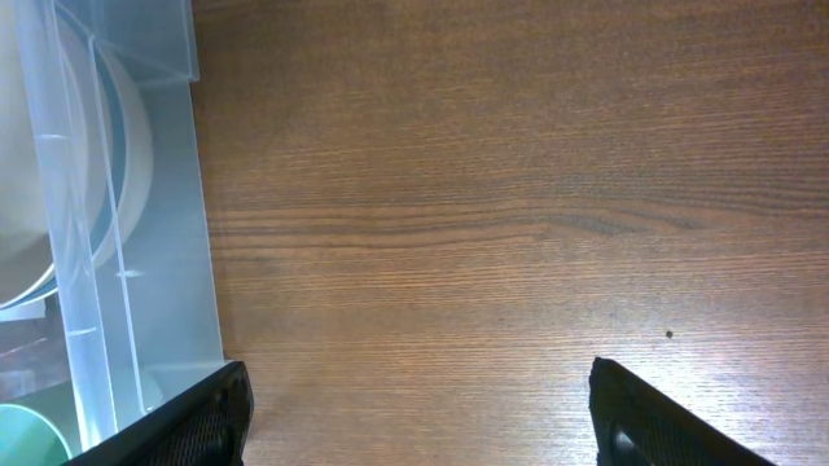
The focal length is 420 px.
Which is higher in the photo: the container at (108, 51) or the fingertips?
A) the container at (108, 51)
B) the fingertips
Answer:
A
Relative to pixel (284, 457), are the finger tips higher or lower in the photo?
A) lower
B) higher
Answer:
B
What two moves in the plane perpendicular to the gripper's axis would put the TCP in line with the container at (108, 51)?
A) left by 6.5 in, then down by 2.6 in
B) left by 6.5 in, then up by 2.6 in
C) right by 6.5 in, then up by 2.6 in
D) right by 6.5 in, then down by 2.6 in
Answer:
B
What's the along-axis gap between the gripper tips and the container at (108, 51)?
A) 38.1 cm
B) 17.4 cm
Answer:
B
